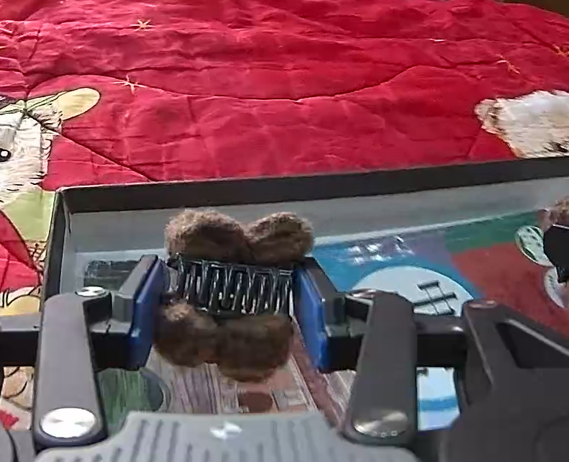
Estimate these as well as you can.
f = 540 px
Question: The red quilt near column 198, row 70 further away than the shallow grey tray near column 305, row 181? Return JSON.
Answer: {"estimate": true}

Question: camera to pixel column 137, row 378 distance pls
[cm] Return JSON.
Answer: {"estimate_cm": 19.7}

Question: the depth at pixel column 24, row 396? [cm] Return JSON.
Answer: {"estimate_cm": 18.8}

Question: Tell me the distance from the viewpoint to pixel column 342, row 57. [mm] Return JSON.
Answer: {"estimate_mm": 426}

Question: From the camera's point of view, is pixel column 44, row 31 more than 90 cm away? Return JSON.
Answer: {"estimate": false}

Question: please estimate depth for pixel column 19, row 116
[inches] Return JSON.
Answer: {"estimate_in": 12.2}

